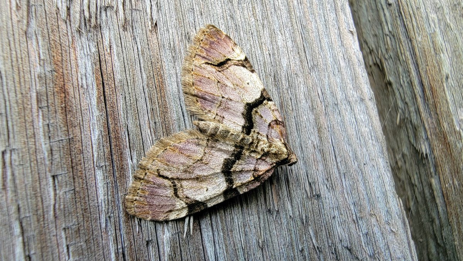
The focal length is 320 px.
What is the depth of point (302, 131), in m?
0.034
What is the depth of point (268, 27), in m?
0.035
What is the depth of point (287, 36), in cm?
3.5
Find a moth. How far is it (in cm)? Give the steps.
Location: (217, 139)
Endpoints: (168, 219), (248, 61)
Size in pixels = √((248 - 168)² + (219 - 61)²) = 177 px
Real size ≈ 1.8 cm
Depth = focal length × real size / size in pixels = 320 × 1.8 / 177 = 3.3 cm
